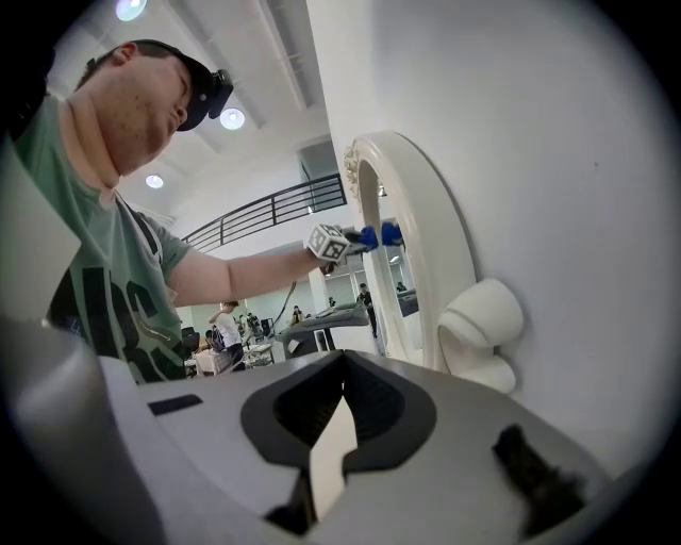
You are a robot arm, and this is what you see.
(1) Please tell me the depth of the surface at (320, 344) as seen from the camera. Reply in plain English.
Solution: It's about 103.2 centimetres away.
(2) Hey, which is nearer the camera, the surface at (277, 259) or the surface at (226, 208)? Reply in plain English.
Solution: The surface at (277, 259) sits closer.
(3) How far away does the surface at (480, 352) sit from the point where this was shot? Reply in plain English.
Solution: The surface at (480, 352) sits about 9.5 centimetres away.
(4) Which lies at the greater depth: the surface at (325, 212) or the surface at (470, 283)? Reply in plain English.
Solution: The surface at (325, 212) is farther.
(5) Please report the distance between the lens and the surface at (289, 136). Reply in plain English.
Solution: The depth is 315.2 centimetres.
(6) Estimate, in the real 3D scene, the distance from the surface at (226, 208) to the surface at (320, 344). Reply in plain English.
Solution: approx 420.2 centimetres
